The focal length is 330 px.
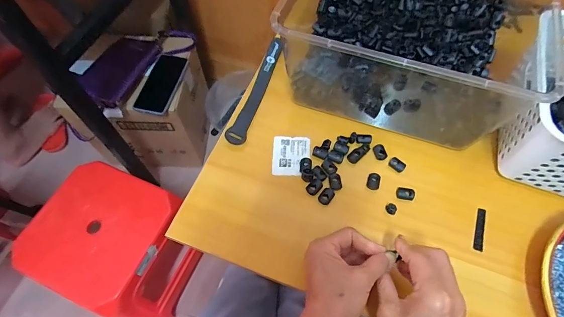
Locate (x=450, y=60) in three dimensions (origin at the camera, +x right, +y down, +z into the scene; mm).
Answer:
(243, -142, 475)

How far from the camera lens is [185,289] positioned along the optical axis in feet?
2.77

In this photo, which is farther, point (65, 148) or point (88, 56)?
point (65, 148)

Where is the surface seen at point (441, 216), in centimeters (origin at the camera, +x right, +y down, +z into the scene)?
(19.5, 7.2, 40.4)

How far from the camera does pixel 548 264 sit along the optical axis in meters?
0.35

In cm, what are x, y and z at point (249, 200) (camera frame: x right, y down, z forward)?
(-3.9, 5.1, 39.9)

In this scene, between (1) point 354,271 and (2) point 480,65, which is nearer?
(1) point 354,271

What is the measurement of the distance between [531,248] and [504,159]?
4.25 inches

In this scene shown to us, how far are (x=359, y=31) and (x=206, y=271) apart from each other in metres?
0.68

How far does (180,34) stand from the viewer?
0.85m

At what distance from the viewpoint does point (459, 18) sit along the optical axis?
1.602ft

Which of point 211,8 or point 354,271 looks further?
point 211,8

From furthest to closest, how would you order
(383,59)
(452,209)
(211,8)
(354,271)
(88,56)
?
(211,8), (88,56), (452,209), (383,59), (354,271)

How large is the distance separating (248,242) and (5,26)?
54.9 cm

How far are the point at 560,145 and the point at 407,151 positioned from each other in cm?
15.4

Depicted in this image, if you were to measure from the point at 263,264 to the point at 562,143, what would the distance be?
33.8cm

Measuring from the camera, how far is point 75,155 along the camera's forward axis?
116.4cm

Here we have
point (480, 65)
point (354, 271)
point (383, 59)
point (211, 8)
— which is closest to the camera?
point (354, 271)

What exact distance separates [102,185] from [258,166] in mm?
402

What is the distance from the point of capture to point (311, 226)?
1.300ft

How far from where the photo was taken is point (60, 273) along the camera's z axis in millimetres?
597

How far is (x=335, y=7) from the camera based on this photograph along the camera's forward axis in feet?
1.60

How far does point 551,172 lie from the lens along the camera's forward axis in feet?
1.23
